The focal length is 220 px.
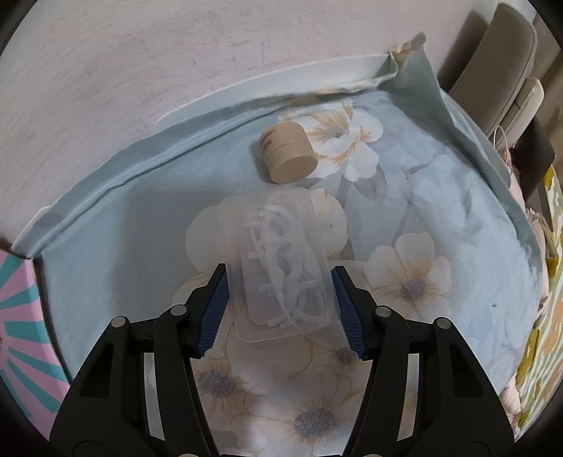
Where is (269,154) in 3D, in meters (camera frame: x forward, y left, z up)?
(0.147, 0.008, 0.048)

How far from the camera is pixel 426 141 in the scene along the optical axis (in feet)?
0.584

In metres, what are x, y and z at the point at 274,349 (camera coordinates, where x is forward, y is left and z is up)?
(0.117, 0.004, -0.078)

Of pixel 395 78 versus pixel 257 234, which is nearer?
pixel 257 234

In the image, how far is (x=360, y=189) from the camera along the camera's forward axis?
156 mm

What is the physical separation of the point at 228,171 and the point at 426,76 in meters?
0.236

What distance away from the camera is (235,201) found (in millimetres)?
137

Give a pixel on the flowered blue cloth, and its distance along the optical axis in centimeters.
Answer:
[457,225], 14.4 centimeters

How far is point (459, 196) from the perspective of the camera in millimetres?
155

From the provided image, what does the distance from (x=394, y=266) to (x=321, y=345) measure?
0.239 ft

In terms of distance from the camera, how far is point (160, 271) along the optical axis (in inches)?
5.16

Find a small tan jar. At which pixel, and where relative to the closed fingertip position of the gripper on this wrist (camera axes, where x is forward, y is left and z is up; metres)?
[288,155], offset (0.010, -0.006, 0.080)

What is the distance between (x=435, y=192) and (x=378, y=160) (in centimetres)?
6.1

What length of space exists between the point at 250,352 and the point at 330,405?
0.067m

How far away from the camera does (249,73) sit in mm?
156

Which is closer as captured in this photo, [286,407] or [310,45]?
[286,407]

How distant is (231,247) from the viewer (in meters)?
0.123

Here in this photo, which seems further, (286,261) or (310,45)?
(310,45)

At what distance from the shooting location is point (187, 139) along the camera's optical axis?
166 millimetres
